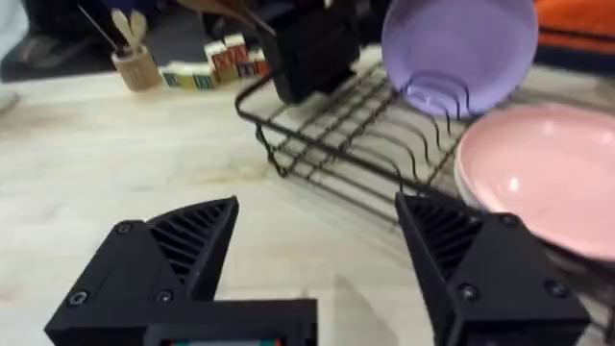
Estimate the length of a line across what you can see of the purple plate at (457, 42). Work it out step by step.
Physical size: about 17.1 cm
Opposite edges: (383, 58), (532, 58)
Apparent size = 532 - 383 = 149 px
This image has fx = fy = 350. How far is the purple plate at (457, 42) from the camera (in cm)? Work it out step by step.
Depth = focal length * physical size / apparent size = 350 * 17.1 / 149 = 40.2 cm
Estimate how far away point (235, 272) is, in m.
0.330
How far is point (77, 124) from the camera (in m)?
0.555
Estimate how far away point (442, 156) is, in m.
0.396
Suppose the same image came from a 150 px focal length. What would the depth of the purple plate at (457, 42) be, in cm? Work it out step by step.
Depth = focal length * physical size / apparent size = 150 * 17.1 / 149 = 17.2 cm
